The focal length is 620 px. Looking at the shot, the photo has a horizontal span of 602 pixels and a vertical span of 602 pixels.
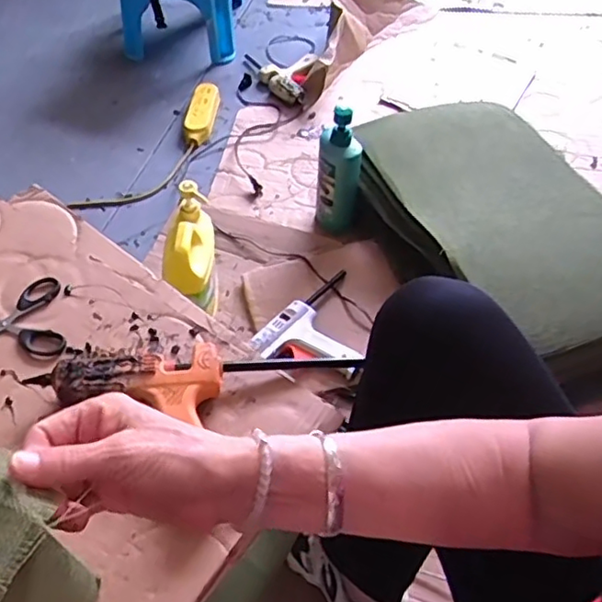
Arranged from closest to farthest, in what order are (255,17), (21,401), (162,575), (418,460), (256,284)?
(418,460)
(162,575)
(21,401)
(256,284)
(255,17)

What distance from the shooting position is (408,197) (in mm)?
1060

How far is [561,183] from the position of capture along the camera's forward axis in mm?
1111

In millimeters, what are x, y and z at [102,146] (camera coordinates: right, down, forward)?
(-440, -341, 1346)

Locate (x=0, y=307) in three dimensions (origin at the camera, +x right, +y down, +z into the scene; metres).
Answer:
(-0.327, 0.007, 0.654)

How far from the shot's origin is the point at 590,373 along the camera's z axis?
0.961 meters

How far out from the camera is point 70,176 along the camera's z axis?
4.252ft

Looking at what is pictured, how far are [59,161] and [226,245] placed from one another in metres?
0.459

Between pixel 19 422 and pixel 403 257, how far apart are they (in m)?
0.690

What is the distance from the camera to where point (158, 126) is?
1.390 m

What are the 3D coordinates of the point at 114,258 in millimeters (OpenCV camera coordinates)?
(-218, -49, 710)

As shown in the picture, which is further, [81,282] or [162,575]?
[81,282]

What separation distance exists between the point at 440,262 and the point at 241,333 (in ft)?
1.142

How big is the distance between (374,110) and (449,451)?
3.826 feet

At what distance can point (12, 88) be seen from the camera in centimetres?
148.2

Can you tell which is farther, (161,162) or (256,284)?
(161,162)

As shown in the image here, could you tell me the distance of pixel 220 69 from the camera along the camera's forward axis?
1.508 m

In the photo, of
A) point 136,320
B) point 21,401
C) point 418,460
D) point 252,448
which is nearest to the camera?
point 252,448

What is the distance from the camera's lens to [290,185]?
1288 millimetres

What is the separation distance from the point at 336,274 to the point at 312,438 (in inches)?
29.23

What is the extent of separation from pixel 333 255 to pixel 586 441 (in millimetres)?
777

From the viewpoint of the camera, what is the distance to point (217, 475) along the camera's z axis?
336 millimetres

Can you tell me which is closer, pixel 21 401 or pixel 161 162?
pixel 21 401
